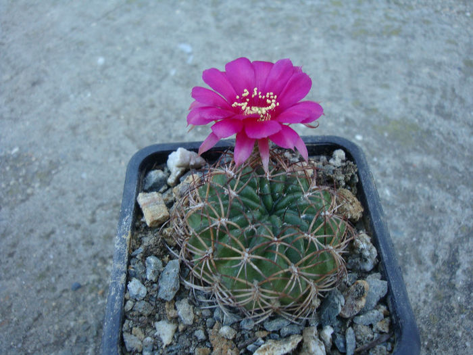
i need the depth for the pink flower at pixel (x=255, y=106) about 0.178 m
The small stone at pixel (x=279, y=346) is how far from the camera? about 0.185 m
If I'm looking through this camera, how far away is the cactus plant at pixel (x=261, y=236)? about 0.172 m
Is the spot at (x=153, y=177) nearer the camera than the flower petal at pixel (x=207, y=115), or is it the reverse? the flower petal at pixel (x=207, y=115)
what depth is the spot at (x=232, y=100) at about 0.179 m
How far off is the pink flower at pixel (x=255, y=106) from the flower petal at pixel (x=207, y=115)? about 0.018 m
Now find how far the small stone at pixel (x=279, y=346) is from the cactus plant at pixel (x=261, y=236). about 0.035 m
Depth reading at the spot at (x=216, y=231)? about 0.177 m
